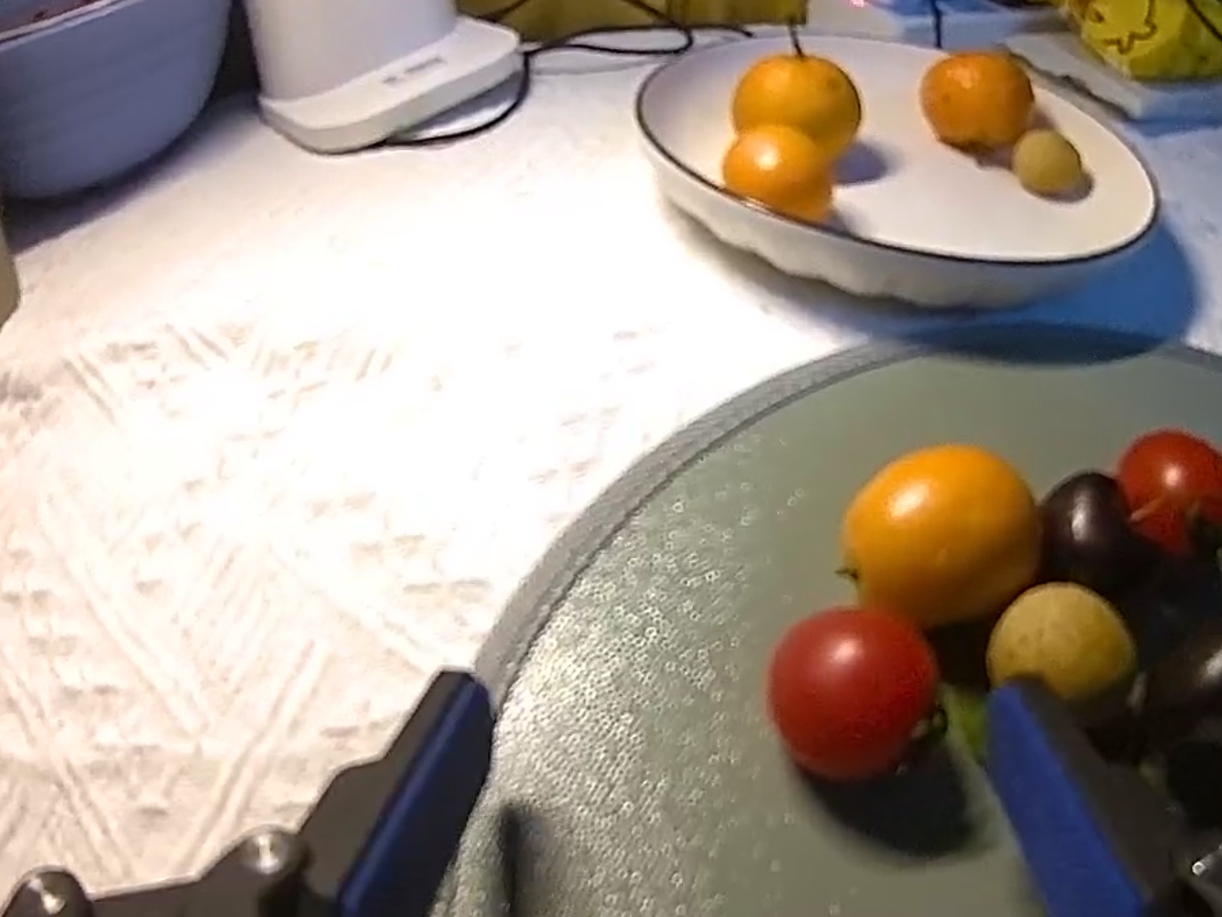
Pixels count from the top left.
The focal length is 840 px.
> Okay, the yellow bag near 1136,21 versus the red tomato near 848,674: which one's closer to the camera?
the red tomato
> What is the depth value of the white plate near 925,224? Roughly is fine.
25 centimeters
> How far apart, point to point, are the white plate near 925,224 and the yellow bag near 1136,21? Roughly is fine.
22 centimeters
